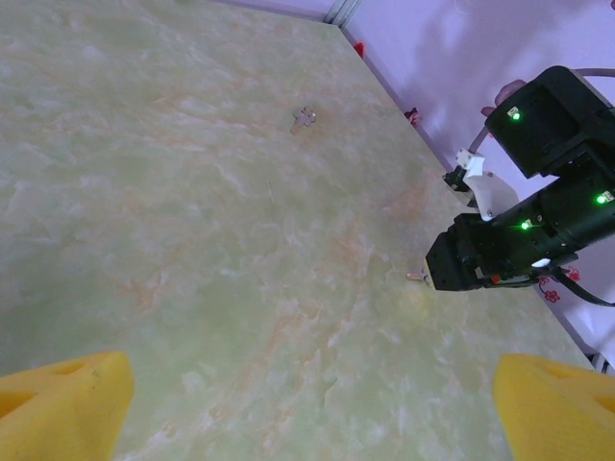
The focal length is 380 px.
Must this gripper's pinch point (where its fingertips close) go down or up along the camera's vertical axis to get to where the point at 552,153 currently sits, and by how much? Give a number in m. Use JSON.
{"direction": "up", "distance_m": 0.086}

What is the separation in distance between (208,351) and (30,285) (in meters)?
0.119

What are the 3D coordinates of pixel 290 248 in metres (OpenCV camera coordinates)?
(-0.016, 0.017, 0.358)

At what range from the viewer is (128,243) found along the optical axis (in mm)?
277

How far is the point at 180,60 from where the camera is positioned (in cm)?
41.4

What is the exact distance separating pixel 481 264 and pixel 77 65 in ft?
1.317

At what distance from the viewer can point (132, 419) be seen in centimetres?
22.3

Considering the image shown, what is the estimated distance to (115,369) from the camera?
8.8 centimetres

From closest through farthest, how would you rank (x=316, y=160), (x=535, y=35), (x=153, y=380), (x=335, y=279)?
(x=153, y=380) < (x=335, y=279) < (x=316, y=160) < (x=535, y=35)

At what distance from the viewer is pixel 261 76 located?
1.579ft

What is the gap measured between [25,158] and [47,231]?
0.203 feet

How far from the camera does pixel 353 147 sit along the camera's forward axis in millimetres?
509

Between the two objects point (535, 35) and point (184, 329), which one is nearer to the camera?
point (184, 329)

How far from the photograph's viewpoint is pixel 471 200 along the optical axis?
0.373 meters

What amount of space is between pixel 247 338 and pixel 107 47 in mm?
312

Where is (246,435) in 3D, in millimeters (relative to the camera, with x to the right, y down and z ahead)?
(-41, 138, 252)

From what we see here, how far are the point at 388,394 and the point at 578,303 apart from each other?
433 mm

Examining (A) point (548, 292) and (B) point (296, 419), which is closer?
(B) point (296, 419)

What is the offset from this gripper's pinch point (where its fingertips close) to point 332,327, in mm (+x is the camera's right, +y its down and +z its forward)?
(21, 57, 240)

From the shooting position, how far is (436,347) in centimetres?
39.3

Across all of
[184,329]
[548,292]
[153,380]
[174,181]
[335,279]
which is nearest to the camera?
[153,380]

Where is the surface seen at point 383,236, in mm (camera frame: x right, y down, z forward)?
(89, 8, 443)

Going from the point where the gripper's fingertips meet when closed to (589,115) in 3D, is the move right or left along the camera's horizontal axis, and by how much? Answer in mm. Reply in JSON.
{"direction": "right", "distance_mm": 192}

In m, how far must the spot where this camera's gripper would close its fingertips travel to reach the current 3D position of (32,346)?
0.204

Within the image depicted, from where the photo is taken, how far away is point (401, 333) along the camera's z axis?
0.376 metres

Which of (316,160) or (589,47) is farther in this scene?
(589,47)

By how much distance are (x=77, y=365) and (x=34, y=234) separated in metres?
0.211
